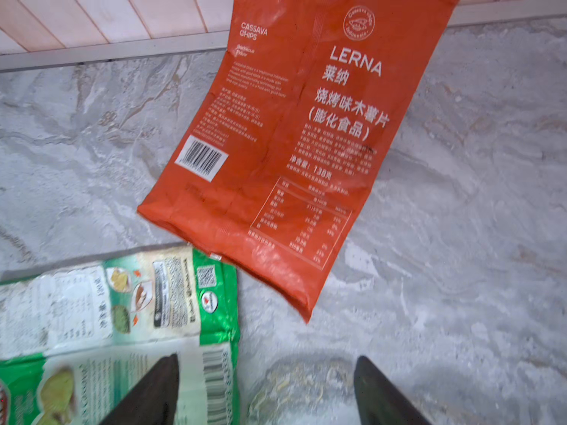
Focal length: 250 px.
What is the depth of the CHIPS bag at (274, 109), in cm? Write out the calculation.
Real span ~ 18.8 cm
Opposite edges: (213, 81), (382, 160)
Span in the image = sqrt((382 - 213)**2 + (160 - 81)**2) = 187 px
Distance = focal length * real span / span in the image = 250 * 18.8 / 187 = 25.1 cm
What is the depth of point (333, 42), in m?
0.224
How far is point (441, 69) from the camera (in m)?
0.248
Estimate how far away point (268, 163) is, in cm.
25.0
